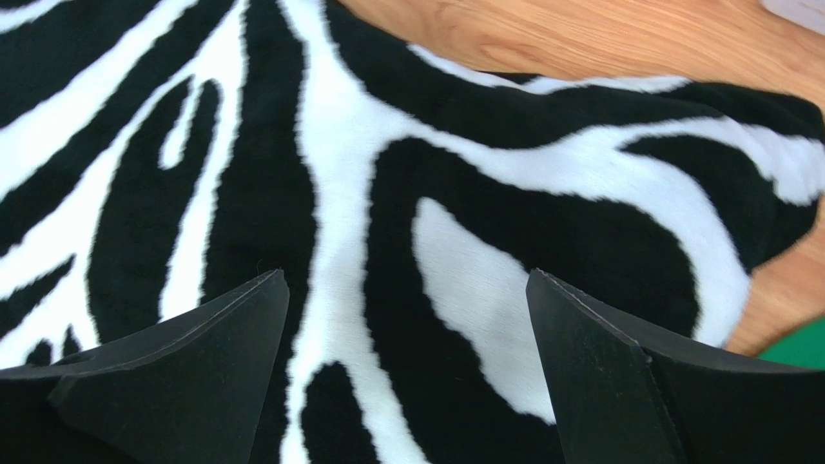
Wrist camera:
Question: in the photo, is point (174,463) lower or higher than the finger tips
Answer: Lower.

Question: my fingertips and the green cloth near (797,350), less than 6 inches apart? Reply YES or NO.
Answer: NO.

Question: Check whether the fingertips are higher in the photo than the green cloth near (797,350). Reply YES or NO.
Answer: YES.

